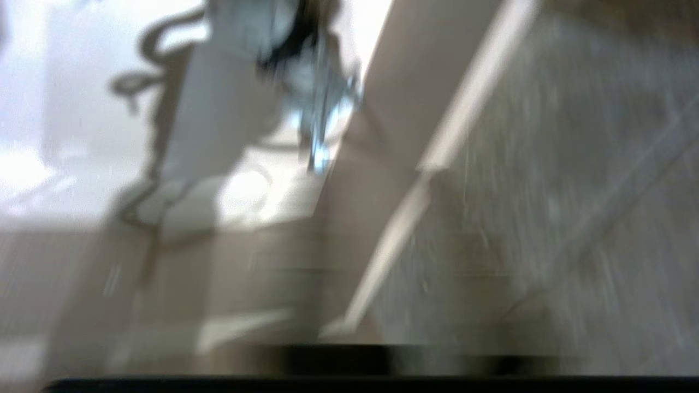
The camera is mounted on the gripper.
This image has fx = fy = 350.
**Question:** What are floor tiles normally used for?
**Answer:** Covering a floor

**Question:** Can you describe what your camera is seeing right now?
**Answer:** It's a very blurry, tilted view of pale glossy surfaces with dark curving shapes on the left, a light strip running diagonally, and a grey-brown surface that looks like floor tiles on the right.

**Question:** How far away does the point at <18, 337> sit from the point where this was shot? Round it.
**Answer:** about 24 centimetres

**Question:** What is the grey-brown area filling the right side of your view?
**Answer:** It looks like a tiled floor, though it's blurred.

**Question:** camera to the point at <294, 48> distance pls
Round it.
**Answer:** about 26 centimetres

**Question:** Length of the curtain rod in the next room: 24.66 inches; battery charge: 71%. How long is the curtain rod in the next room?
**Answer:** 24.66 inches

